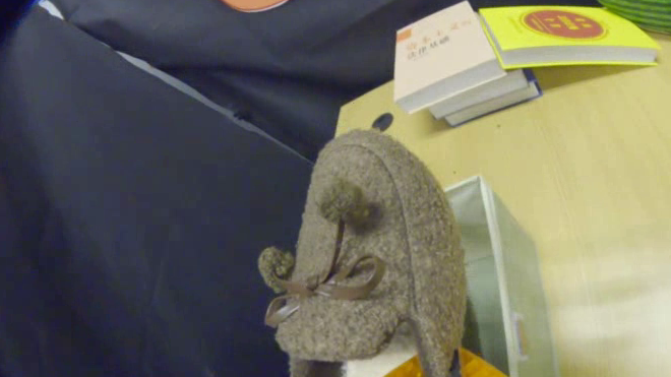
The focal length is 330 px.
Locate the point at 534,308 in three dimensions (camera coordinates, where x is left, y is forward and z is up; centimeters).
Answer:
(-17.7, 24.6, -12.6)

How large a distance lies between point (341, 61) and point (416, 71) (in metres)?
0.358

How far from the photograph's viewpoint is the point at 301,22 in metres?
0.722

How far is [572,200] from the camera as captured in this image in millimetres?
334

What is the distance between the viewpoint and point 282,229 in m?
1.022

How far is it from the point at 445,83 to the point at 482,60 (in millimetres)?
68

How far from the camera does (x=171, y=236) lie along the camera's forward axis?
0.826 metres

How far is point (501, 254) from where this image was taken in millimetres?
212

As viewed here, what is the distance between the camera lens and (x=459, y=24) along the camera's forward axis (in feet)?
1.684

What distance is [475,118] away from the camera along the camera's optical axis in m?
0.523

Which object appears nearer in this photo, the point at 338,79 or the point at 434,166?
the point at 434,166

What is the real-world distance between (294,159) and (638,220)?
3.165ft

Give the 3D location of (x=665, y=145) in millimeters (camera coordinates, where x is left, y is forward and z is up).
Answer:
(-403, 266, 85)

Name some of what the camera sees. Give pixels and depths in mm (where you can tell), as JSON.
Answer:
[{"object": "pale translucent storage box", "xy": [506, 277], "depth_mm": 202}, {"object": "fuzzy brown shoe", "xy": [377, 256]}, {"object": "yellow book", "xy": [570, 34], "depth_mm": 369}]

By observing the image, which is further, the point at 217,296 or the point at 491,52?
the point at 217,296

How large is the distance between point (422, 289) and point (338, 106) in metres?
0.868

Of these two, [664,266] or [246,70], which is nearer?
[664,266]

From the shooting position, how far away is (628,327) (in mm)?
211
